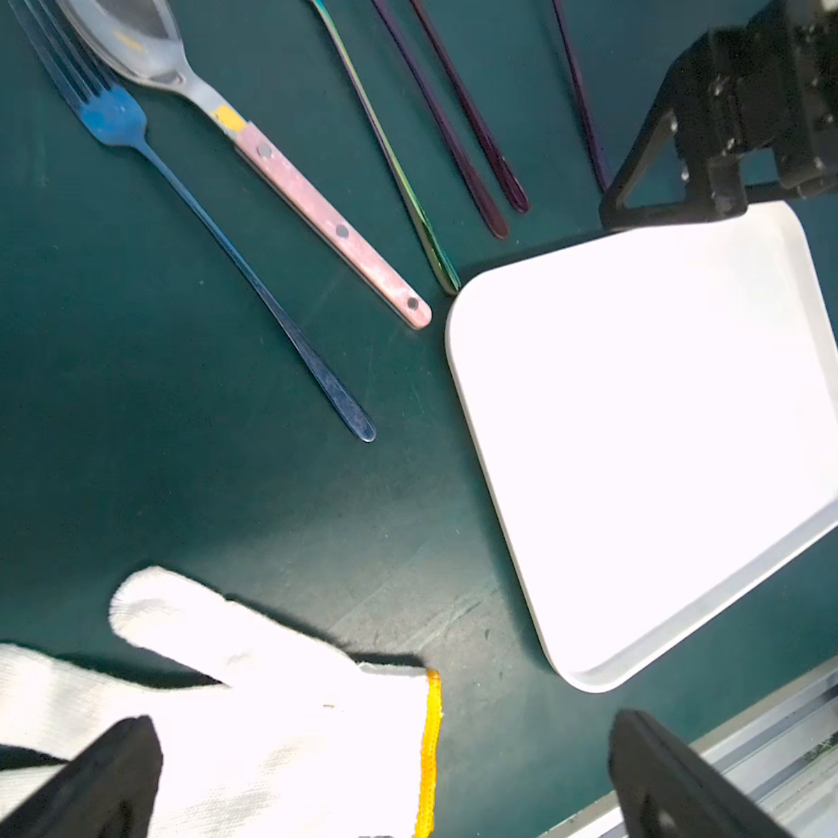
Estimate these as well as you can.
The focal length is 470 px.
- Is the blue fork located at (98, 97) positioned less than 20 centimeters from the arm's fingertips? (yes/no)
- No.
- What's the straight-line gap from fingertip to the white tray located at (647, 362)?
- 28 centimeters.
